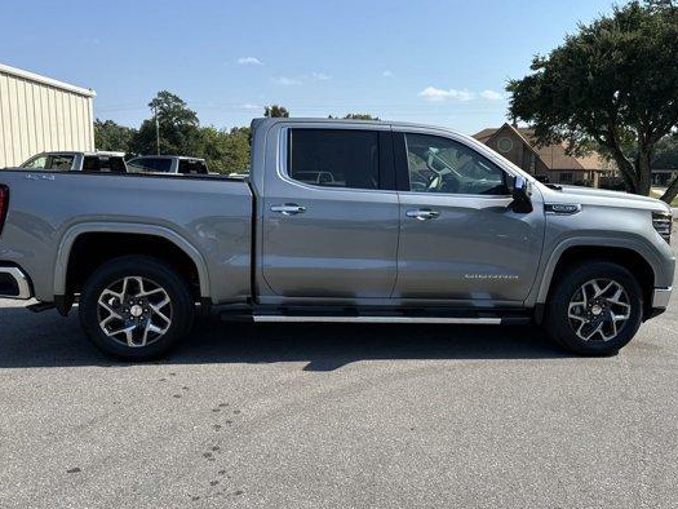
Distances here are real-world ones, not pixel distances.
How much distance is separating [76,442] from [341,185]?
282cm

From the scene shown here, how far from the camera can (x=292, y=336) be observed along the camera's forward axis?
238 inches

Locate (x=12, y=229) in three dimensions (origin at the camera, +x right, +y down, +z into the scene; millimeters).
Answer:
(-2611, -202, 4891)

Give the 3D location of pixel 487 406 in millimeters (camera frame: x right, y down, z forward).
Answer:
(1044, 1067, 4367)

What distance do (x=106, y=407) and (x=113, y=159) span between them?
13.6m

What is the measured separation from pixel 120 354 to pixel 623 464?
12.3ft

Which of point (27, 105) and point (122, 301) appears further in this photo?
point (27, 105)

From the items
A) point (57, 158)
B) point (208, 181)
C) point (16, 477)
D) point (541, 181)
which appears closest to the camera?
point (16, 477)

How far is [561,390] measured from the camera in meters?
4.72

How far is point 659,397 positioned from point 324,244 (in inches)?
110

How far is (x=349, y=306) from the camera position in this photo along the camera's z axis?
5.28m

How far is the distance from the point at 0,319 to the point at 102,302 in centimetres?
223

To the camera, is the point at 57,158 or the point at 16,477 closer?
the point at 16,477

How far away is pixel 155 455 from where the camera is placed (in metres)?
3.50

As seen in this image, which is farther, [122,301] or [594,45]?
[594,45]

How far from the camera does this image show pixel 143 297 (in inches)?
200

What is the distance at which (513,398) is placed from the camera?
454cm

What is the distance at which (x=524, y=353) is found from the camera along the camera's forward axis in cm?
568

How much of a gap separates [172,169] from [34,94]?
6513 mm

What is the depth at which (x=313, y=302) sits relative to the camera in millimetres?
5295

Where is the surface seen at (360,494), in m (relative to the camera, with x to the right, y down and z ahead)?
(0.11, 1.22, 3.15)

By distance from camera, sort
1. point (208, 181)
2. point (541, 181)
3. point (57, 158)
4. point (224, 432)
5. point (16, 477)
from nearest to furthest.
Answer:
point (16, 477)
point (224, 432)
point (208, 181)
point (541, 181)
point (57, 158)

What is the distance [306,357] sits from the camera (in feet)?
17.6
